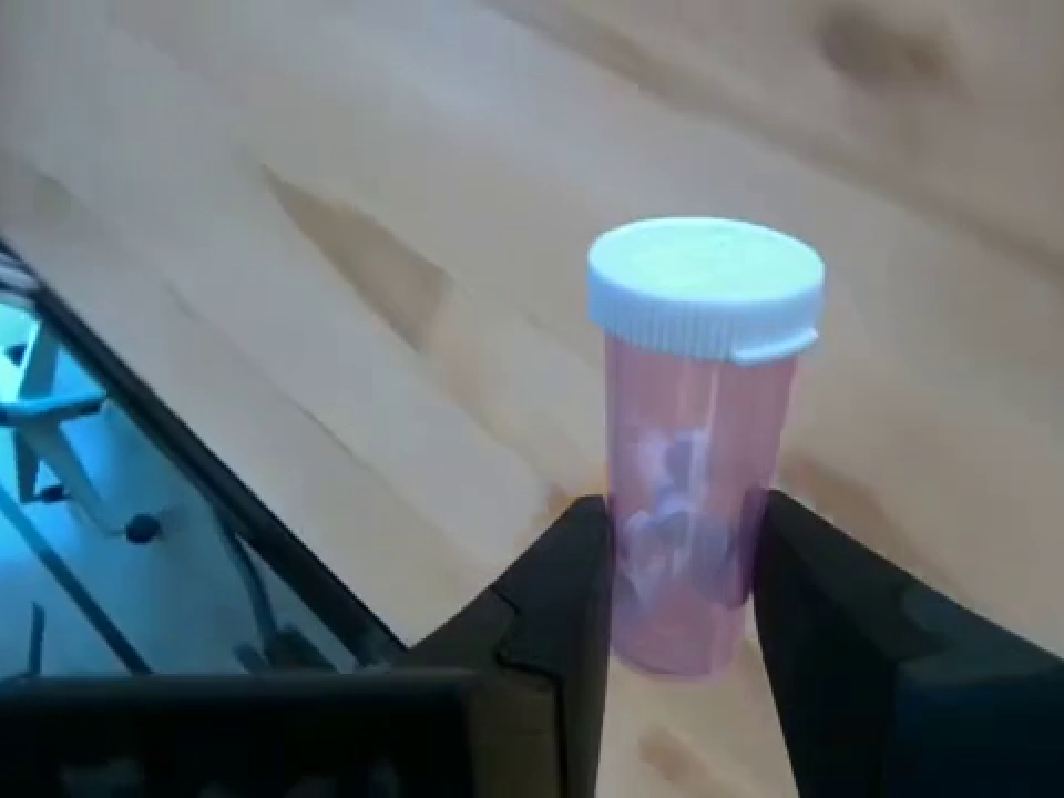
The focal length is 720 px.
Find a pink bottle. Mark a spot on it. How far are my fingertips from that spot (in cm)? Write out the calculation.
Where the fingertips would meet: pixel (684, 522), depth ≈ 10.9 cm
Pink bottle: pixel (703, 284), depth ≈ 8.1 cm
Ahead = object depth - fingertip depth = 8.1 - 10.9 = -2.8 cm
Right of the fingertips ≈ -0.1 cm
Down from the fingertips ≈ -3.2 cm
Straight-line distance = sqrt(ahead^2 + right^2 + down^2) = sqrt((-2.8)^2 + (-0.1)^2 + (-3.2)^2) = 4.3 cm
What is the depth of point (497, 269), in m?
0.241
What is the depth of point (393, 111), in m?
0.256
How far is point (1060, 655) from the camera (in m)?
0.180
